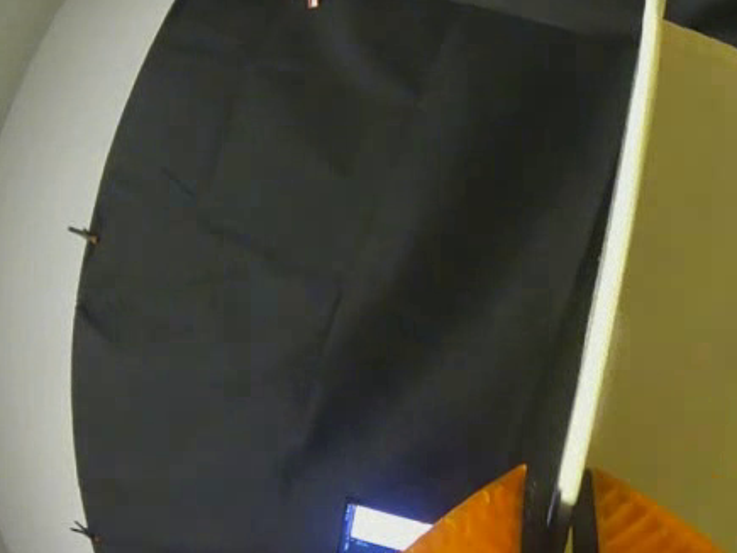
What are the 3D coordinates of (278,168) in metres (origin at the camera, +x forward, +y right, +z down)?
(1.068, -0.185, -0.232)

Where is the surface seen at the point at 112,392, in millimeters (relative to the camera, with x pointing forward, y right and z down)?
(1248, -659, 322)

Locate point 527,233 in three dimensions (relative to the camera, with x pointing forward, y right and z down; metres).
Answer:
(0.860, 0.253, -0.079)

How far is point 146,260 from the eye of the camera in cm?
120.5

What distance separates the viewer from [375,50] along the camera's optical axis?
99.3 centimetres

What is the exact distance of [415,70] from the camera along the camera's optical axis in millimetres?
955

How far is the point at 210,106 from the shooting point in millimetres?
1158

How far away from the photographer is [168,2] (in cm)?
126.6

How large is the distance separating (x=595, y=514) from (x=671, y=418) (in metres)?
0.052

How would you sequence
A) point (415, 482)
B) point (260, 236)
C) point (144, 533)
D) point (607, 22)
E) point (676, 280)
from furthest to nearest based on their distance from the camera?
point (144, 533), point (260, 236), point (415, 482), point (607, 22), point (676, 280)

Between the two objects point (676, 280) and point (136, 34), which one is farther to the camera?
point (136, 34)

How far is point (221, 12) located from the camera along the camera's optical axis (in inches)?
46.27

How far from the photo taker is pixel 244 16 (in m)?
1.142

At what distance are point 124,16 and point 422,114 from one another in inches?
41.98

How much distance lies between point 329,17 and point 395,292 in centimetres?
65.5

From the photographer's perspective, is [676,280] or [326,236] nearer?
[676,280]

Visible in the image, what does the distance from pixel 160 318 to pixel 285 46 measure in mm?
704

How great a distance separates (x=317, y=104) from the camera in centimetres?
104.1

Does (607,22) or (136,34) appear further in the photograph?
(136,34)

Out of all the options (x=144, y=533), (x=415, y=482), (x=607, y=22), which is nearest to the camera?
(x=607, y=22)

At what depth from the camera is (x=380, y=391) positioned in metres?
0.965

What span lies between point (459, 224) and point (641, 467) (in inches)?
31.02

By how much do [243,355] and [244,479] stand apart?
0.304 meters
